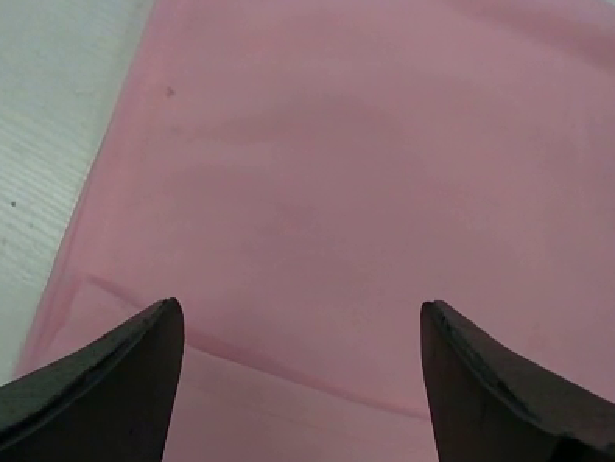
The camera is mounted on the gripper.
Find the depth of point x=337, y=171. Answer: Around 28.6 centimetres.
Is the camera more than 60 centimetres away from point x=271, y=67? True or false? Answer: False.
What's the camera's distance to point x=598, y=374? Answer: Around 31.9 centimetres.
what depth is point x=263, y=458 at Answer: Around 26.4 centimetres.
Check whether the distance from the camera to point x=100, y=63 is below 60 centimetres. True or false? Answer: True.
